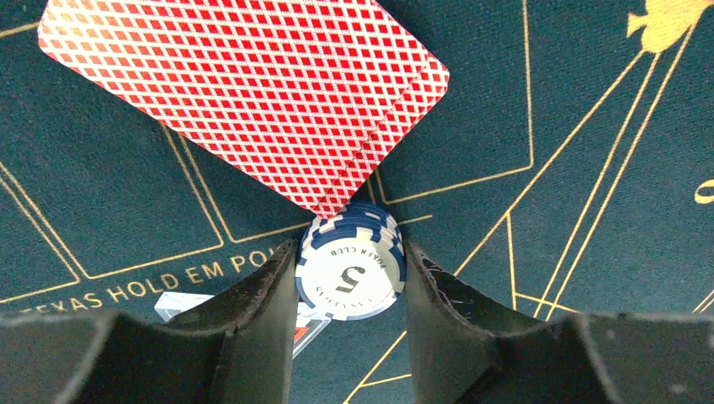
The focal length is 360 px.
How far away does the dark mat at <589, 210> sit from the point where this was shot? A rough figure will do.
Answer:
6 inches
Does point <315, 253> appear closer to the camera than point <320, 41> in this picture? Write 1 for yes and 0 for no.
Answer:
0
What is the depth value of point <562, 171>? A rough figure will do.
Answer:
6 inches
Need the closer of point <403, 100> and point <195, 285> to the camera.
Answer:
Point <403, 100>
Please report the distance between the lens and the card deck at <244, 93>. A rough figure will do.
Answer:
4 inches
